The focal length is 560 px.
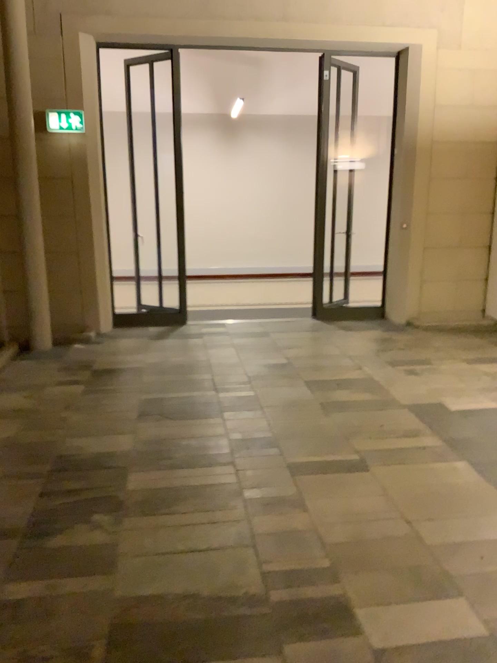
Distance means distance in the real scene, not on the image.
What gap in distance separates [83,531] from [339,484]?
133 cm

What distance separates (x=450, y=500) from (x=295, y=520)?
843 millimetres

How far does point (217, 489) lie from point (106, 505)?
0.57m

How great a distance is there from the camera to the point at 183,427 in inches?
146

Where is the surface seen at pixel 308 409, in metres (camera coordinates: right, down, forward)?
(0.44, 0.62, 4.05)

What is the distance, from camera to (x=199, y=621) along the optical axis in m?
2.03

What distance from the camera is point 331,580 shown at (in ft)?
7.38

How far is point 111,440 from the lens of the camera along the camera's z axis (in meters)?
3.51

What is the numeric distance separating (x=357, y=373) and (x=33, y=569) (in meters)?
3.24

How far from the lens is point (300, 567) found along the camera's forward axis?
2324 millimetres

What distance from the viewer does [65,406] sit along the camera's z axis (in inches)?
159

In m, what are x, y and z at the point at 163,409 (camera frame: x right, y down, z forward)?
(-0.61, 0.62, 4.02)

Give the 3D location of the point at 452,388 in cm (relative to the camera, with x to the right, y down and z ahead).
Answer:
(166, 52, 449)

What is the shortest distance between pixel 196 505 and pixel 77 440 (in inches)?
43.2

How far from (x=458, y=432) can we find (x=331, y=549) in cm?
163

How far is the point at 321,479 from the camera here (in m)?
3.05

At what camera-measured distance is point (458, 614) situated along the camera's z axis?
6.81ft

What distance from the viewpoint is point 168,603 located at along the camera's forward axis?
2115 mm
